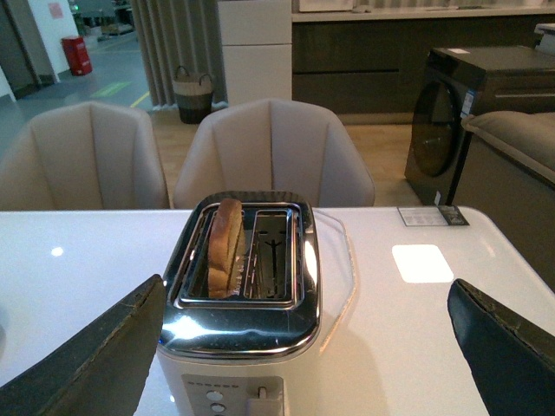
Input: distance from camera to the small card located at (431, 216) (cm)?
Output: 74.6 cm
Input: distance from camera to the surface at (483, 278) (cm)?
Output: 59.7 cm
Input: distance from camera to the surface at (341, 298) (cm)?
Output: 55.9 cm
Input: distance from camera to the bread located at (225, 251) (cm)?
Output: 32.8 cm
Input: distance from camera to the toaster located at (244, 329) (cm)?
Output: 28.4 cm
